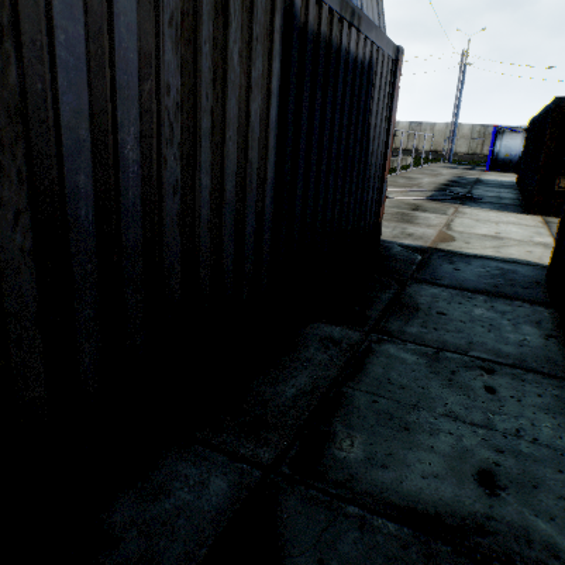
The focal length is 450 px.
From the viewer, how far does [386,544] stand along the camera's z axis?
2.09 m

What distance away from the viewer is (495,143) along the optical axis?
29.1 meters

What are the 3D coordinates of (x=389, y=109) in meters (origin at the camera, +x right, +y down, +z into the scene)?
(1.56, -2.54, 6.50)

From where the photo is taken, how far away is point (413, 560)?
6.65 ft

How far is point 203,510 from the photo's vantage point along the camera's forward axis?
220 cm

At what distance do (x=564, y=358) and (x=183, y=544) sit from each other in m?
3.54

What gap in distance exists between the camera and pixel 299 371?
350 cm

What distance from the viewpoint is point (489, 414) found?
3.11 m

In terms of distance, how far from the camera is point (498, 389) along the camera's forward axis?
3434 mm

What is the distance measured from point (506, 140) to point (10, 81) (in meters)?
32.5

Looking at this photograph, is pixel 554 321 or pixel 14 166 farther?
pixel 554 321

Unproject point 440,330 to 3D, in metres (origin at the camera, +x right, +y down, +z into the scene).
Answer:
(1.53, 0.45, 4.41)

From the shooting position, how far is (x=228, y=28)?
8.46 ft

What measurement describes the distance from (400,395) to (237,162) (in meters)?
2.00

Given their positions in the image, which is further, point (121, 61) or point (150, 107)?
point (150, 107)

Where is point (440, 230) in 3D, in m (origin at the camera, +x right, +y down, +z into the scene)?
(3.25, -1.09, 9.29)

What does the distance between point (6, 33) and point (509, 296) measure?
18.2 feet

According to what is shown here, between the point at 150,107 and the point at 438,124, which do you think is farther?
the point at 438,124

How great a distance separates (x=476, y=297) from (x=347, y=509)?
3.82m

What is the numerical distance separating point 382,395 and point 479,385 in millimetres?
813

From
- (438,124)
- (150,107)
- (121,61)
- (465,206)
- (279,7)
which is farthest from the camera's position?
(438,124)

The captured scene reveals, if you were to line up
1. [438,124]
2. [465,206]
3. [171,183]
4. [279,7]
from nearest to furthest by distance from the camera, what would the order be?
[171,183] → [279,7] → [465,206] → [438,124]

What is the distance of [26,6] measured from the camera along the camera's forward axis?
1.52 metres
